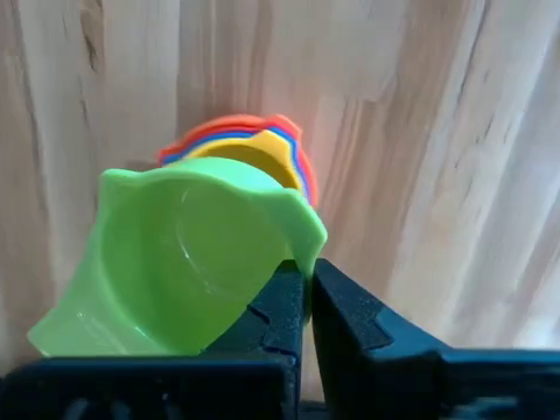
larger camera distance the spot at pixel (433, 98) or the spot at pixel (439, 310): The spot at pixel (439, 310)
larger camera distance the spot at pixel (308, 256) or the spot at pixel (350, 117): The spot at pixel (350, 117)
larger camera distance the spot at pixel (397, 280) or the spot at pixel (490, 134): The spot at pixel (397, 280)
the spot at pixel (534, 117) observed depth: 9.8 inches
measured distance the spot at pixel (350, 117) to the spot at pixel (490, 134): 3.7 inches
